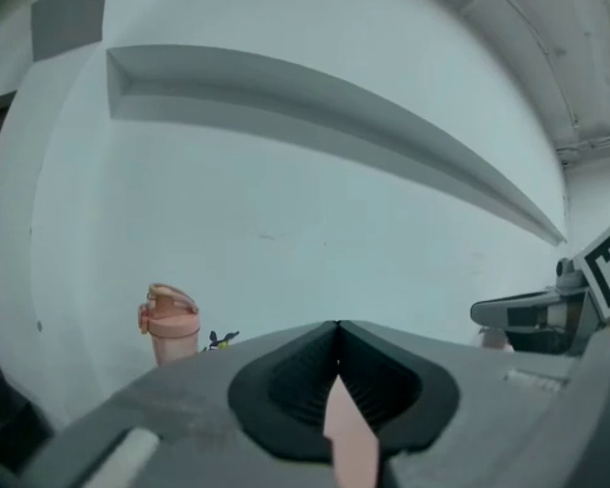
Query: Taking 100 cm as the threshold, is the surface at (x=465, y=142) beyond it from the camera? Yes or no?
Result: No.
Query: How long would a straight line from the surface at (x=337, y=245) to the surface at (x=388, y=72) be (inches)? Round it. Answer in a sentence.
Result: The actual distance between the surface at (x=337, y=245) and the surface at (x=388, y=72) is close to 23 in.
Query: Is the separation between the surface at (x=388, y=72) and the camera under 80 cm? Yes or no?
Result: Yes.
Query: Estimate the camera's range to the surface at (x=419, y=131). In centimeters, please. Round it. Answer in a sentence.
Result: The z-distance from the camera to the surface at (x=419, y=131) is 51 cm.
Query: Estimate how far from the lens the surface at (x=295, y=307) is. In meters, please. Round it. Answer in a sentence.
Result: The depth of the surface at (x=295, y=307) is 0.55 m.
